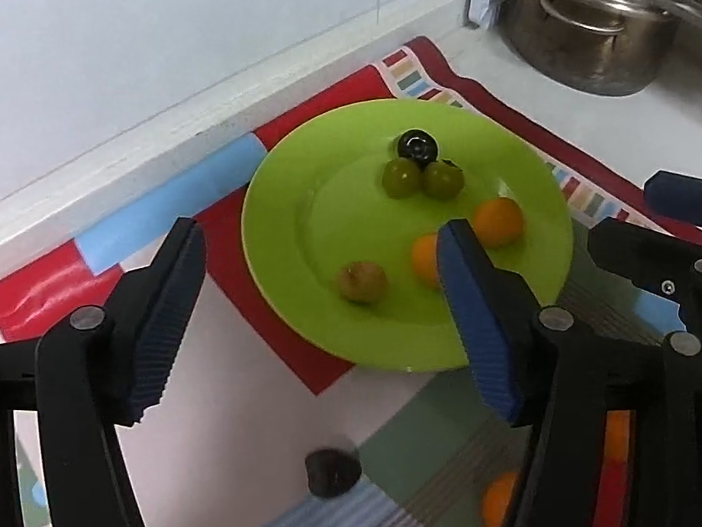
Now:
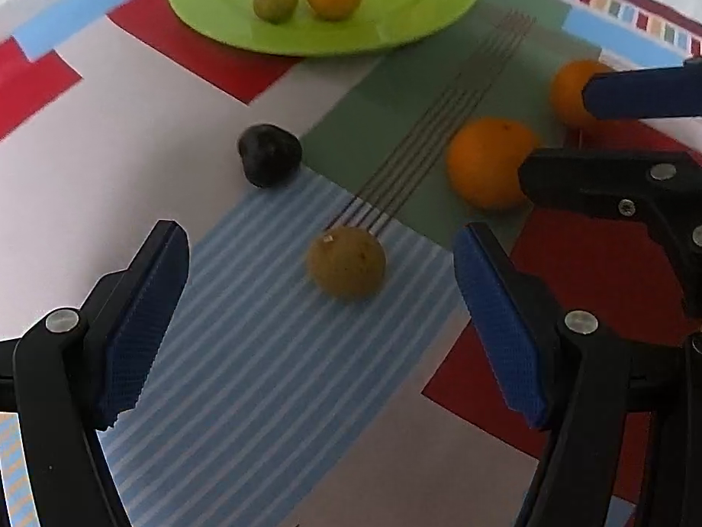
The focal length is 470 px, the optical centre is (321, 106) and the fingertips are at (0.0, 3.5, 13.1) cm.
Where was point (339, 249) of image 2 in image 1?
out of view
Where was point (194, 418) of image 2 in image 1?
out of view
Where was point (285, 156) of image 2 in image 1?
[346, 480]
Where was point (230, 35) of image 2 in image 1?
[309, 324]
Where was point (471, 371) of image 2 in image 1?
out of view
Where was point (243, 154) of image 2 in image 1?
[310, 479]
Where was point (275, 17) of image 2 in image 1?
[356, 298]
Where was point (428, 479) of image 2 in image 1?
out of view
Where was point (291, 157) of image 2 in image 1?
[352, 480]
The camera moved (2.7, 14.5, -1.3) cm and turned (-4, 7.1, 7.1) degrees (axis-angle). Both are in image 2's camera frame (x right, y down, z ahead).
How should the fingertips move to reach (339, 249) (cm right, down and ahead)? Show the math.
In image 1: out of view, so can't triangulate
Depth: about 16.0 cm
Right of the camera = (x - centre x) * depth / focal length = (339 - 321) * 16.0 / 470 = 0.6 cm
Down from the camera = (y - centre y) * depth / focal length = (249 - 106) * 16.0 / 470 = 4.9 cm
Offset = (right, down, depth) - fingertips = (0.6, 4.9, 16.0) - (0.0, 3.5, 13.1) = (0.6, 1.4, 2.9) cm
Between the fingers? no
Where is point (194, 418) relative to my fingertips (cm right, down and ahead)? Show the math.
In image 1: out of view, so can't triangulate
Depth: about 13.5 cm
Right of the camera: about -4.5 cm
Down from the camera: about 11.0 cm
Offset = (right, down, depth) - fingertips = (-4.5, 11.0, 13.5) - (0.0, 3.5, 13.1) = (-4.5, 7.5, 0.4) cm
Between the fingers? no
